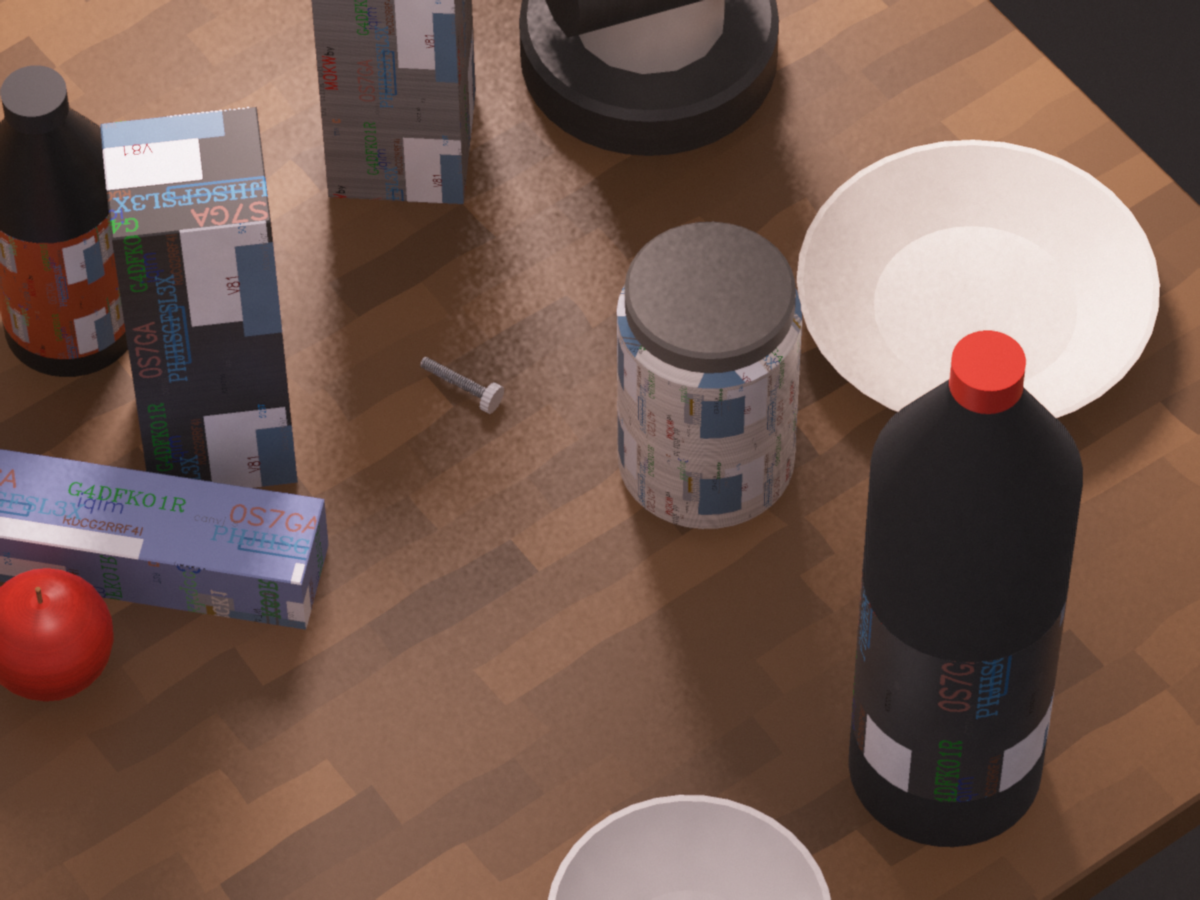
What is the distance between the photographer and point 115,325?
222.8cm

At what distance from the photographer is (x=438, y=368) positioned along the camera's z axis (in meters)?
2.23

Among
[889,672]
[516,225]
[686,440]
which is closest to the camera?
[889,672]

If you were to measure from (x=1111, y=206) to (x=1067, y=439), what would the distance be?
37.1 cm

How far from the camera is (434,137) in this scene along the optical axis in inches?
88.94

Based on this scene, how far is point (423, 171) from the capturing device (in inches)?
89.83

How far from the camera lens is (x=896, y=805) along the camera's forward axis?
6.813 ft

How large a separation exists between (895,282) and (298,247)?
29.3 cm

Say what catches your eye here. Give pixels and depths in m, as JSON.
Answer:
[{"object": "box", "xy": [200, 296], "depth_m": 2.078}]

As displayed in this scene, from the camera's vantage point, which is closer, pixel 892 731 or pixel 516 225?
pixel 892 731

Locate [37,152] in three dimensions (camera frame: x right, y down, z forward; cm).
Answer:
(-25.6, -13.6, 212.7)

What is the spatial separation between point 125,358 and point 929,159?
404 mm

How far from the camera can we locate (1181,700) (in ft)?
7.01

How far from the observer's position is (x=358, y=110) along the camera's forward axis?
224.6cm

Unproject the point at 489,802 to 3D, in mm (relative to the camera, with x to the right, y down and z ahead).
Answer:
(-50, 159, 2106)

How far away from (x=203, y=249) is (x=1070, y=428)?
44.1 centimetres

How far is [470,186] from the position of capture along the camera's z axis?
230.8 centimetres

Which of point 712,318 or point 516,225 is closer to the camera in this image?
point 712,318
